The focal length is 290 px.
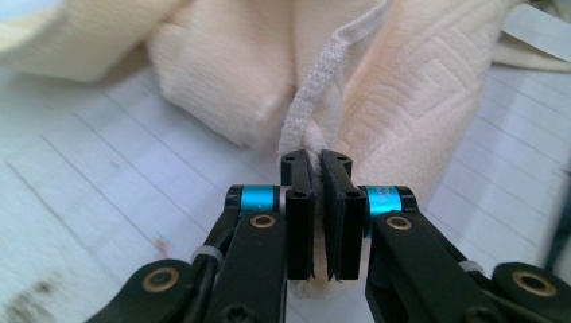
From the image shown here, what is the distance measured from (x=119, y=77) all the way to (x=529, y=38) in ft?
0.935

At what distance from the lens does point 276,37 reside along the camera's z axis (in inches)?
6.55

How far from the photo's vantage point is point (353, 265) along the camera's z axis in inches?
3.22

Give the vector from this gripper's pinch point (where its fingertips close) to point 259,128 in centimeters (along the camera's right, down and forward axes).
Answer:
(-2.3, -2.5, 4.0)

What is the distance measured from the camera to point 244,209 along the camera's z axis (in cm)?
8.4

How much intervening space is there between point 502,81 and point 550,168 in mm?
69

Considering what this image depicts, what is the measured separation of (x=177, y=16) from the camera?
168 mm

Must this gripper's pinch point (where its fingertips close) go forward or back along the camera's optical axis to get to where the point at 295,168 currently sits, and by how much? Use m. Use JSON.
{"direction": "back", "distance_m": 0.020}

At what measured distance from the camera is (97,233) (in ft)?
0.448

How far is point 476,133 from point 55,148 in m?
0.242

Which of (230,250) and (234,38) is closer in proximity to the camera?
(230,250)

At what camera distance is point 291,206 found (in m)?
0.079

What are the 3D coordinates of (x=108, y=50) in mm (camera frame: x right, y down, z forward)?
(-99, -62, 161)

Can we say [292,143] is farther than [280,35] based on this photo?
No

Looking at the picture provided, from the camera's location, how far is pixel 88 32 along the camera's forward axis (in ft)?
0.494

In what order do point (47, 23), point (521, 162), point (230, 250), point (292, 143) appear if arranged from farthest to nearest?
point (521, 162) → point (47, 23) → point (292, 143) → point (230, 250)

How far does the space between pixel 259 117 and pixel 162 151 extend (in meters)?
0.057

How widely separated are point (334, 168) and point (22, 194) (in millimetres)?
154

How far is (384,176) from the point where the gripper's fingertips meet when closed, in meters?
0.036

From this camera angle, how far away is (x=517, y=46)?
21.3cm

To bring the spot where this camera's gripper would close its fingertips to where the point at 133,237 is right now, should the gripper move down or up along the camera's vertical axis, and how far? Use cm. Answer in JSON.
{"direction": "down", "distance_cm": 2.8}

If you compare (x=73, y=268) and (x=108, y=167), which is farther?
(x=108, y=167)

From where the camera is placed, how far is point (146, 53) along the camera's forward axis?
19.1 centimetres

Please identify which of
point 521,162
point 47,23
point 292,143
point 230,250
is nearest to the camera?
point 230,250

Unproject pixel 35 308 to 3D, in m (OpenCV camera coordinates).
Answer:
(-0.104, 0.061, 0.121)

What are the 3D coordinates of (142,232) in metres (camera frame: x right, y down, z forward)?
(-0.068, 0.034, 0.138)

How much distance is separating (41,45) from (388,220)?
0.182 meters
